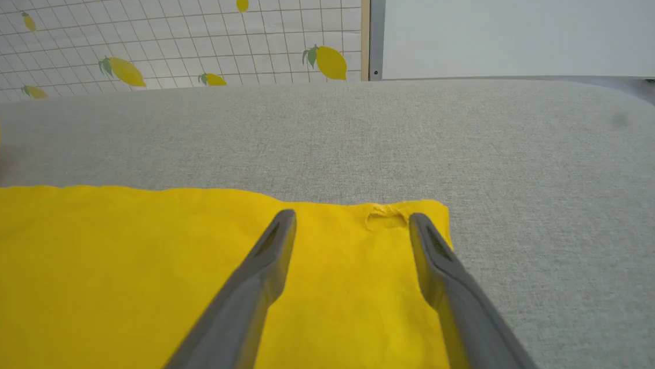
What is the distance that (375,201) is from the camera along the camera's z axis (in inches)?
6.70

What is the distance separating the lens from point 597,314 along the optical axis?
4.57 inches

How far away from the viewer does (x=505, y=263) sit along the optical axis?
5.35 inches

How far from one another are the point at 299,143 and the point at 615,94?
348mm

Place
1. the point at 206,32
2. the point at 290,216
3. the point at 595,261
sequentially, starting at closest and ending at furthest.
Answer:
1. the point at 290,216
2. the point at 595,261
3. the point at 206,32

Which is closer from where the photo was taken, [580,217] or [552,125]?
[580,217]

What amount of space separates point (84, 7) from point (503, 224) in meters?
1.02

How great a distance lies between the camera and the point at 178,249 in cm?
14.7

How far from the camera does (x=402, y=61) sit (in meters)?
0.93

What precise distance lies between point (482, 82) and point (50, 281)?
15.40 inches

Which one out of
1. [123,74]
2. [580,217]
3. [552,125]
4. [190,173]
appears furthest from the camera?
[123,74]

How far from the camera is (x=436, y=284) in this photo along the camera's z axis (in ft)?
0.26

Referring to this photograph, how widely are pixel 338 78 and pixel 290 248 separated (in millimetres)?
785

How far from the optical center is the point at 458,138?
21.8cm

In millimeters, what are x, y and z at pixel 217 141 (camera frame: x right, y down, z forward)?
(-87, -34, 232)

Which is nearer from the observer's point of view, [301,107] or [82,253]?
[82,253]

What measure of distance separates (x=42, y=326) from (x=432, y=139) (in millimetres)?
247

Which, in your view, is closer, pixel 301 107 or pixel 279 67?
pixel 301 107

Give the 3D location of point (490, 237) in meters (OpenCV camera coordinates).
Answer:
(0.087, 0.028, 0.147)

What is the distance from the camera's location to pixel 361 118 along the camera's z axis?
0.815 feet

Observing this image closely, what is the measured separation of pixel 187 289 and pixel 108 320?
0.04 metres

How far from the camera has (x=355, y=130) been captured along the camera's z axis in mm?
232

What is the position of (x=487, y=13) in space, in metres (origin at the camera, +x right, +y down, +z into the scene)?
(0.473, -0.504, 0.821)
